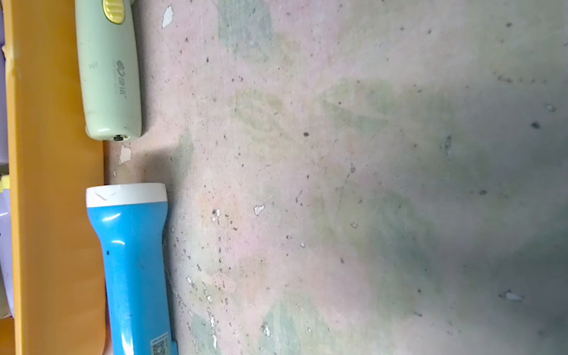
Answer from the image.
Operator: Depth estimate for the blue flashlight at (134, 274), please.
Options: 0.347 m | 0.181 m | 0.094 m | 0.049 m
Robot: 0.181 m
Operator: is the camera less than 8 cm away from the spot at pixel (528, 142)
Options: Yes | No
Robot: No
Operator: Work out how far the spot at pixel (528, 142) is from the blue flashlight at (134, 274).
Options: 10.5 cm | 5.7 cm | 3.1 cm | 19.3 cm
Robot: 19.3 cm
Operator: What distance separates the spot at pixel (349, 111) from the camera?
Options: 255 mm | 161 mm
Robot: 161 mm
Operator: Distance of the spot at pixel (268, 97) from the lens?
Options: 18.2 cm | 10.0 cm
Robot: 18.2 cm
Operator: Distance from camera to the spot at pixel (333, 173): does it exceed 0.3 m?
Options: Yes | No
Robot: No
